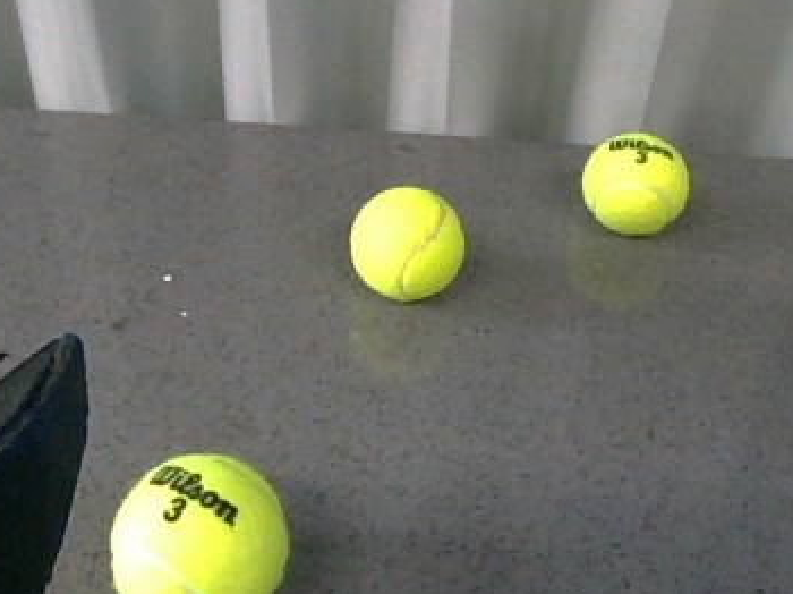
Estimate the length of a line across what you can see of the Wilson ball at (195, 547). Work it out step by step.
Actual size ~ 6.7 cm
Opposite edges: (109, 547), (291, 547)
Size in pixels = 291 - 109 = 182 px
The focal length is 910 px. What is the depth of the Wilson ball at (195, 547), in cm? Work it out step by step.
Depth = focal length * actual size / size in pixels = 910 * 6.7 / 182 = 33.5 cm
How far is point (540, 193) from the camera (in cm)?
65.1
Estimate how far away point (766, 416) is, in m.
0.47
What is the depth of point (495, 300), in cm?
54.2
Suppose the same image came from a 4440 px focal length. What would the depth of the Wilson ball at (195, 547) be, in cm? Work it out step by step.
Depth = focal length * actual size / size in pixels = 4440 * 6.7 / 182 = 163.5 cm
